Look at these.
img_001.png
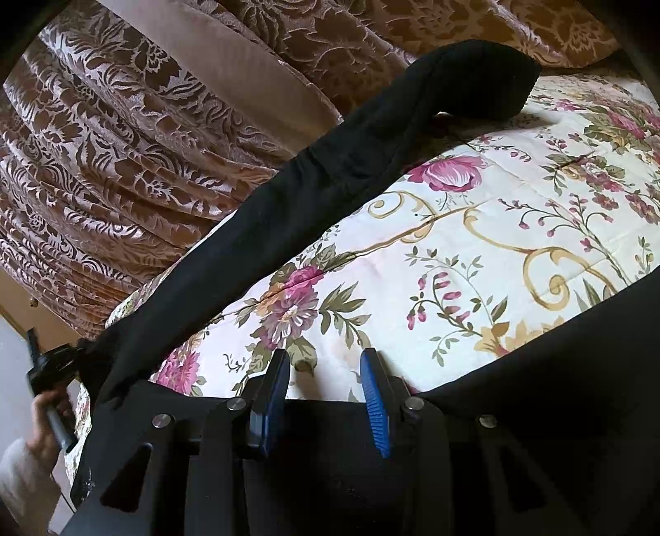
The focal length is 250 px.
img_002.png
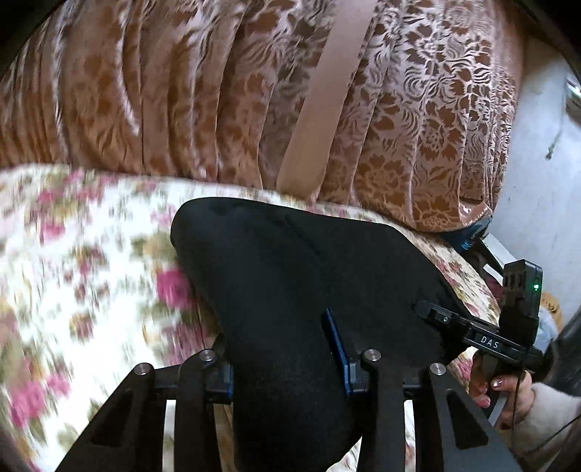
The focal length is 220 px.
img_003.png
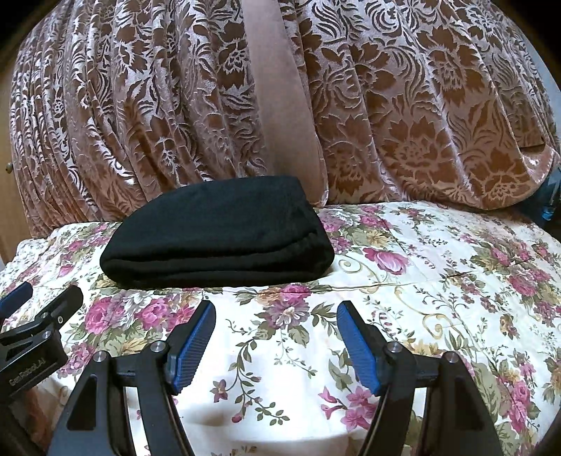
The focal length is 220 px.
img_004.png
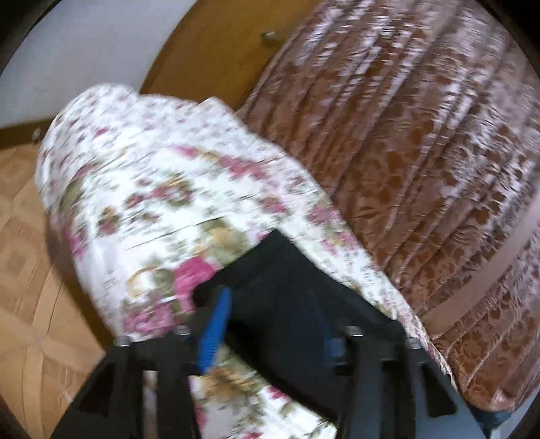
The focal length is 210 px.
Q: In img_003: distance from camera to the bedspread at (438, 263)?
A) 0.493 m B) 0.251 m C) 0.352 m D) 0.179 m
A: B
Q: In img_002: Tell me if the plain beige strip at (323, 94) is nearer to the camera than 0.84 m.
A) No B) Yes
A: B
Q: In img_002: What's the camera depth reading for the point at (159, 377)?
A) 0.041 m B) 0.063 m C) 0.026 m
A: B
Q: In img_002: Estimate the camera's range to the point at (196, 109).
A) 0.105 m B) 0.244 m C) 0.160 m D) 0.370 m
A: D
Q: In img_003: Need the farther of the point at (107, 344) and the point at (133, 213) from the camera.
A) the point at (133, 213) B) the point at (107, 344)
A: A
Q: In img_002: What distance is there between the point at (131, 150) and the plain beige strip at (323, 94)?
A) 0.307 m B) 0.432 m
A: B
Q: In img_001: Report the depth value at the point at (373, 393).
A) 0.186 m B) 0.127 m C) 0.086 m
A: C
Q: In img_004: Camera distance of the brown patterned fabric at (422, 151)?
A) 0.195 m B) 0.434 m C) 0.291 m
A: B
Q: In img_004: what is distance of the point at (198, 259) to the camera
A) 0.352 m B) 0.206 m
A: B
